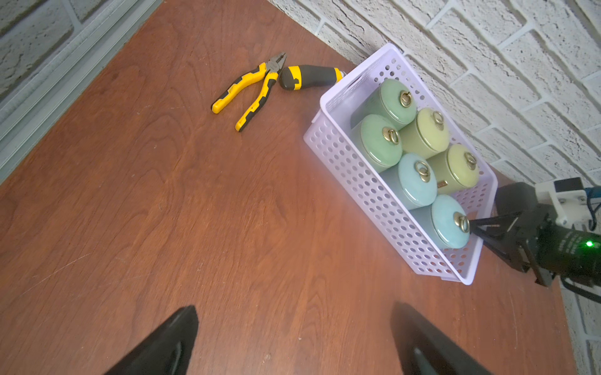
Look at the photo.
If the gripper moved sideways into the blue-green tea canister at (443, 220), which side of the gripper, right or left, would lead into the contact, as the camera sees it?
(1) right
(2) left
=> (1) right
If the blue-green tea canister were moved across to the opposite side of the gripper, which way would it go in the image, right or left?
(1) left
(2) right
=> (1) left
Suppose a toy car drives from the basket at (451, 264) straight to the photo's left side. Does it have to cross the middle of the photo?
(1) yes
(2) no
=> (1) yes
